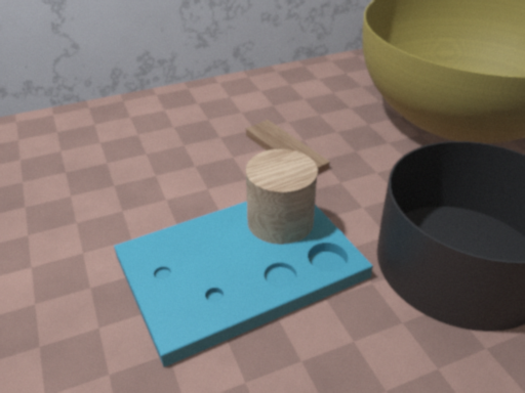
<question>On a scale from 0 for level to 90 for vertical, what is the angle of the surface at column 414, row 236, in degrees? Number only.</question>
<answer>90</answer>
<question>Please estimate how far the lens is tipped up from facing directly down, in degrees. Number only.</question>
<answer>51</answer>
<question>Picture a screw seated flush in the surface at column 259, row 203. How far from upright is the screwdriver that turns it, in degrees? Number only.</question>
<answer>90</answer>
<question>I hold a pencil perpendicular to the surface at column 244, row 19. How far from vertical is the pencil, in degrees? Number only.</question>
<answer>90</answer>
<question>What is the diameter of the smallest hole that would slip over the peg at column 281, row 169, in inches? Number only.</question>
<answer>2</answer>
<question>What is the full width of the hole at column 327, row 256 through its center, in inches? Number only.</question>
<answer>1</answer>
